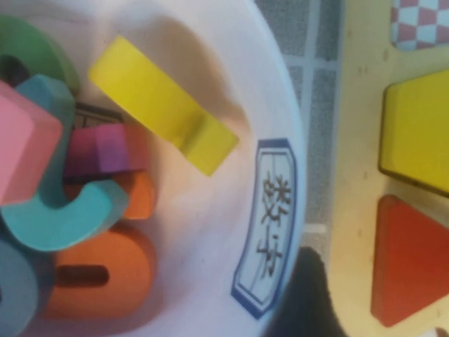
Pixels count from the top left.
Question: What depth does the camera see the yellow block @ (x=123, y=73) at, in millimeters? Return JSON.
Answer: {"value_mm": 108}

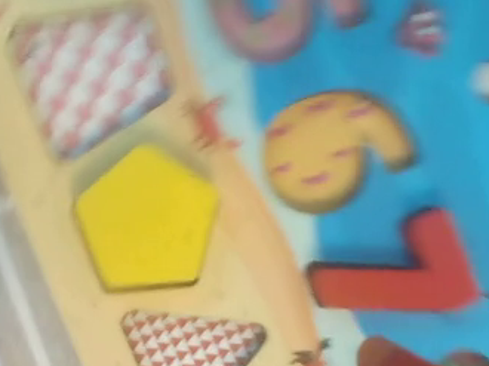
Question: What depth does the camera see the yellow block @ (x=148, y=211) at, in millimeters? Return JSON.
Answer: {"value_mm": 221}

